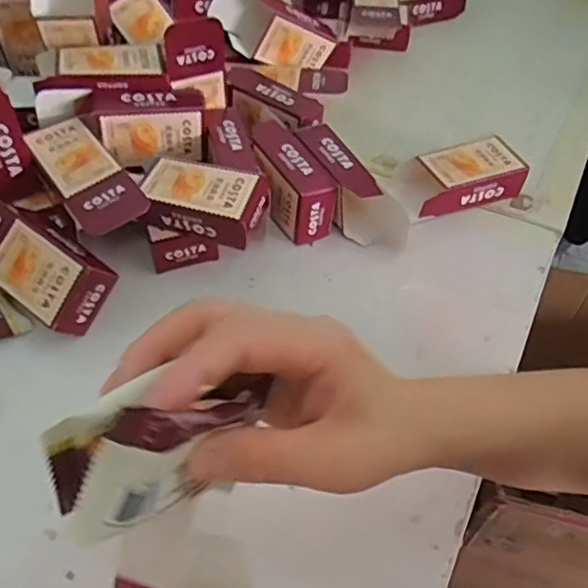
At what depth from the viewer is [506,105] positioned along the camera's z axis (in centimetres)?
91.6

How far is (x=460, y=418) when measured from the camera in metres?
0.282

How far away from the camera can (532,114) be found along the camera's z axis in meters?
0.916

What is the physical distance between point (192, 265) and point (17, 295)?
0.455 feet

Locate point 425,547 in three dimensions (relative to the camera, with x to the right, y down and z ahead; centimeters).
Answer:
(8.1, 15.7, 38.0)

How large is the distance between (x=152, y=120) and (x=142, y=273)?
0.135 m

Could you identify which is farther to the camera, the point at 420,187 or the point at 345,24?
the point at 345,24

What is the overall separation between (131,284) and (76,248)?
56mm

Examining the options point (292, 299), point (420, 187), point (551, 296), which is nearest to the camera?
point (292, 299)

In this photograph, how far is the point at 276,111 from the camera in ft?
1.955

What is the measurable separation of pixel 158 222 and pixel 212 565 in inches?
12.31

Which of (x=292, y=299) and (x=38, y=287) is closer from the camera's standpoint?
(x=38, y=287)

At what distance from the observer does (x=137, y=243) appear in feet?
1.770

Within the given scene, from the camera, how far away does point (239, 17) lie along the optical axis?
0.662 m

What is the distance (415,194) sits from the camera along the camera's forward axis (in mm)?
586

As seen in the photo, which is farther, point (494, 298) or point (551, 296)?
point (551, 296)

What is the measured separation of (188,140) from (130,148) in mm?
52

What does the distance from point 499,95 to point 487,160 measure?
0.409 meters

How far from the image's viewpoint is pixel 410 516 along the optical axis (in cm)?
38.9

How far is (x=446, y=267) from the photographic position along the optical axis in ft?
1.745

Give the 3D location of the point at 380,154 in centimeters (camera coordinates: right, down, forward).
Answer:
(9.0, -14.5, 64.2)

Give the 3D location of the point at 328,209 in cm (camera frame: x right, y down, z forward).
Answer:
(3.0, -7.3, 53.2)

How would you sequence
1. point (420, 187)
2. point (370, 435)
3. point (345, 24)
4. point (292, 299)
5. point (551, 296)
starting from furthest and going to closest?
1. point (551, 296)
2. point (345, 24)
3. point (420, 187)
4. point (292, 299)
5. point (370, 435)
